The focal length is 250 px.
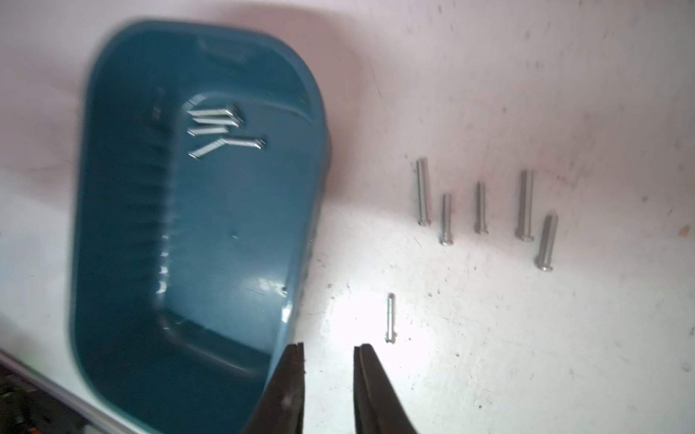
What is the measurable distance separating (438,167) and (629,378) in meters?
0.174

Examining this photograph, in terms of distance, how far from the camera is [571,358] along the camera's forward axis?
170mm

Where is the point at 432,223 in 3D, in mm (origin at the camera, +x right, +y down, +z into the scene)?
(61, 4, 181)

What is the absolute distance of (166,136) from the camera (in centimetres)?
20.7

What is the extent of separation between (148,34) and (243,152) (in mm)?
86

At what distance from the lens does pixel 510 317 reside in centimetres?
17.5

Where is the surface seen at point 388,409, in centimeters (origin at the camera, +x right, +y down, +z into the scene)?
(1.0, 4.6, 6.4)

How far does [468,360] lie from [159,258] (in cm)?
27.1

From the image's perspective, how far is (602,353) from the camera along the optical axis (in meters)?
0.167

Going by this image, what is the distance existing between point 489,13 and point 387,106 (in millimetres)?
82

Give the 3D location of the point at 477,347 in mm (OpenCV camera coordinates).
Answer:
(93, 87, 181)

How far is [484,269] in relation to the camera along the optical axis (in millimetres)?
176

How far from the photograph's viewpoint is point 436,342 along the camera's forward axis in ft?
0.610

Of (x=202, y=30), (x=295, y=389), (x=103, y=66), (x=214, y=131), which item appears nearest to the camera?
(x=295, y=389)

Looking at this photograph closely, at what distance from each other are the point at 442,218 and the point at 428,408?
135 mm

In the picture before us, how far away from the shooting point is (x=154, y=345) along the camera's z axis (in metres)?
0.214

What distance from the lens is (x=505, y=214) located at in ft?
0.563

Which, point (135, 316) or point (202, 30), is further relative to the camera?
point (135, 316)

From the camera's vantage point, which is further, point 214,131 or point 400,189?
point 214,131

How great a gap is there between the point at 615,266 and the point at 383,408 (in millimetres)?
187

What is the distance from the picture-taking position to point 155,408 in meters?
0.175

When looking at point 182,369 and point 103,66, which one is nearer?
point 103,66

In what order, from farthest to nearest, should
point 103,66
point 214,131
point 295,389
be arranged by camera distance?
point 214,131 > point 103,66 > point 295,389
